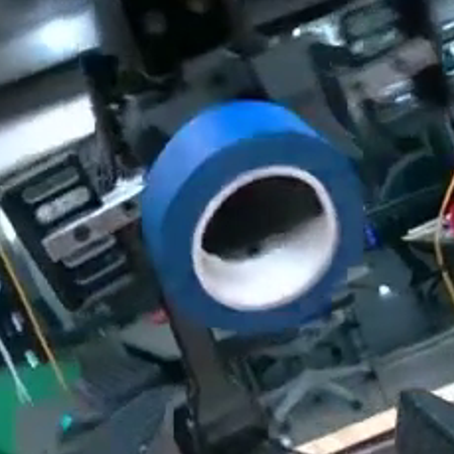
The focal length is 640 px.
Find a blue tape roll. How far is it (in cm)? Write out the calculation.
Position in the image: (245, 145)
Endpoints: (179, 309), (319, 135)
Size in pixels = √((319 − 179)² + (309 − 135)²) = 223 px
True size ≈ 6.1 cm
Distance = focal length × true size / size in pixels = 640 × 6.1 / 223 = 17.5 cm
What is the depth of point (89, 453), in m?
0.081
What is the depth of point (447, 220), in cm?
262.2
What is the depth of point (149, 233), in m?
0.180
